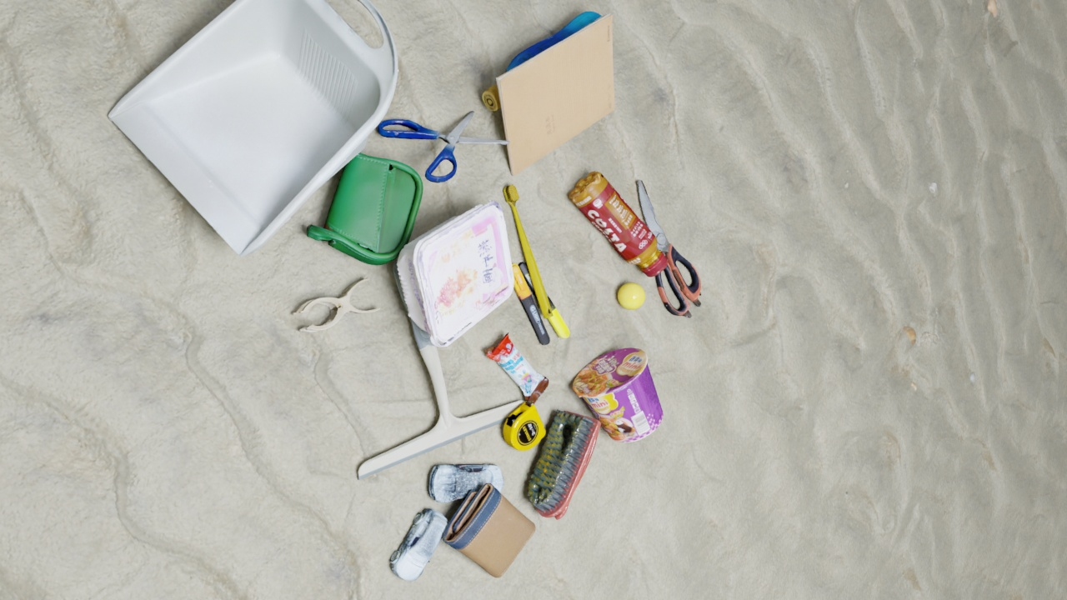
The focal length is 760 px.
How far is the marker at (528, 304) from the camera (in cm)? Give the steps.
Opposite edges: (514, 263), (543, 344)
True span across the view ~ 11.9 cm
Span in pixels = sqrt((543 - 514)**2 + (344 - 263)**2) = 86 px
Distance from the camera = focal length * true span / span in pixels = 760 * 11.9 / 86 = 105.2 cm
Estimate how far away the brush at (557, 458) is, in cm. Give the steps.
Opposite edges: (579, 414), (540, 514)
True span across the view ~ 14.6 cm
Span in pixels = sqrt((579 - 540)**2 + (514 - 414)**2) = 107 px
Distance from the camera = focal length * true span / span in pixels = 760 * 14.6 / 107 = 103.7 cm
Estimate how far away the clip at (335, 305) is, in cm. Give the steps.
Opposite edges: (296, 309), (366, 280)
True span across the view ~ 9.1 cm
Span in pixels = sqrt((366 - 296)**2 + (309 - 280)**2) = 76 px
Distance from the camera = focal length * true span / span in pixels = 760 * 9.1 / 76 = 91.0 cm
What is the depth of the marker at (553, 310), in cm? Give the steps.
Opposite edges: (521, 262), (566, 338)
True span across the view ~ 12.3 cm
Span in pixels = sqrt((566 - 521)**2 + (338 - 262)**2) = 88 px
Distance from the camera = focal length * true span / span in pixels = 760 * 12.3 / 88 = 106.2 cm
